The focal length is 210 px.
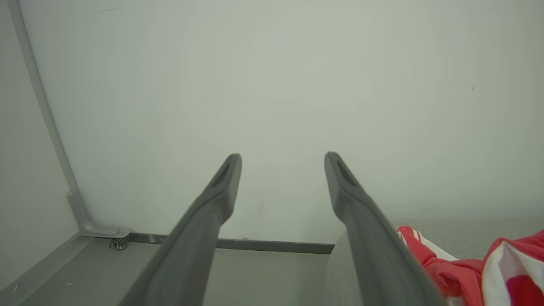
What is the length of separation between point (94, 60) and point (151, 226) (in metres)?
0.666

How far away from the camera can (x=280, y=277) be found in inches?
30.79

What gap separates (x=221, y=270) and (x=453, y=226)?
0.747 meters

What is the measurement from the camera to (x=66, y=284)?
2.454 feet

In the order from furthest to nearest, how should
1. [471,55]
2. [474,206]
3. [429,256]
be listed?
[474,206], [471,55], [429,256]

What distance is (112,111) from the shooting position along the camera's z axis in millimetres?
736

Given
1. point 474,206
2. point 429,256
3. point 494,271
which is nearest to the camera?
point 494,271

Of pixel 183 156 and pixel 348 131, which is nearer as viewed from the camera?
pixel 348 131

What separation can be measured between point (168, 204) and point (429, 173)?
970mm

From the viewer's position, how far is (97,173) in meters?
0.846

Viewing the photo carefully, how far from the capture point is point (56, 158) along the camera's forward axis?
31.99 inches

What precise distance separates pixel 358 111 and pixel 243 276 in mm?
704

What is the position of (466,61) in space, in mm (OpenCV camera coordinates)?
(505, -280, 521)

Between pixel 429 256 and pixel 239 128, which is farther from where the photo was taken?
pixel 239 128

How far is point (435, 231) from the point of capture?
1.355 ft

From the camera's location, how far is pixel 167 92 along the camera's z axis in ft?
2.247

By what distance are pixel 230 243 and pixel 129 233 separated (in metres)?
0.469

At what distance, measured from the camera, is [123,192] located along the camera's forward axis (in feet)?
2.852

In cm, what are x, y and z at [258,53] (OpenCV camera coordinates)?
(-4.0, -33.6, 60.2)

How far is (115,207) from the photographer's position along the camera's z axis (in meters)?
0.905

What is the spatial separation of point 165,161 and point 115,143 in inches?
7.98

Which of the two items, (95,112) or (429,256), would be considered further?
(95,112)

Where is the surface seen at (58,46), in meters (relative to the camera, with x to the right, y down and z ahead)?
(-0.723, -0.417, 0.668)
